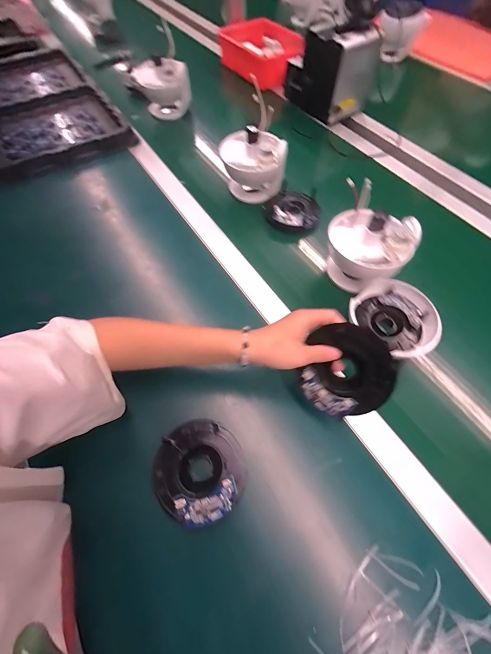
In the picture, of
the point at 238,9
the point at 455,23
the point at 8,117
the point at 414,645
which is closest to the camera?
the point at 414,645

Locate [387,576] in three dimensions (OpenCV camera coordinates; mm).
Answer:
(142, 251, 274)

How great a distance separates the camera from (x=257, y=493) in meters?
0.324

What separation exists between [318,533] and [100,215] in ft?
2.040

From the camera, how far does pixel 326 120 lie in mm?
672

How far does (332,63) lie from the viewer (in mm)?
596

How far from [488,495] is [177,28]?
1.481m

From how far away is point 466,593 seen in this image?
26.7 centimetres

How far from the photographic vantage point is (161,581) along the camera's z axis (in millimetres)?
286

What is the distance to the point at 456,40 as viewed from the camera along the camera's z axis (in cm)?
107.3

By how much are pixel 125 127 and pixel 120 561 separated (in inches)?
31.67

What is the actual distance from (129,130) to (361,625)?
3.004 ft

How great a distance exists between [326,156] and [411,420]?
859 mm

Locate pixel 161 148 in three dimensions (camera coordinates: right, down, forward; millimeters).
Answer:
(-244, -517, 790)

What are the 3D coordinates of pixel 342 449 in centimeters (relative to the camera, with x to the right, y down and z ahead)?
(11.6, 14.7, 32.8)

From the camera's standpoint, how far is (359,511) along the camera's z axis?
300 mm

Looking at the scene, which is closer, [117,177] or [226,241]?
[117,177]

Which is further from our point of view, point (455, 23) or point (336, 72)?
point (455, 23)

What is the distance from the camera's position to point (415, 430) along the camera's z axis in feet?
2.959

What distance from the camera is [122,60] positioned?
0.911 meters

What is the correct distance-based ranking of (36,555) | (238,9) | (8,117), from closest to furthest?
(36,555) → (8,117) → (238,9)

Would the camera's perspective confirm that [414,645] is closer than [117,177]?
Yes

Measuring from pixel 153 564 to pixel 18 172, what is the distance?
754mm
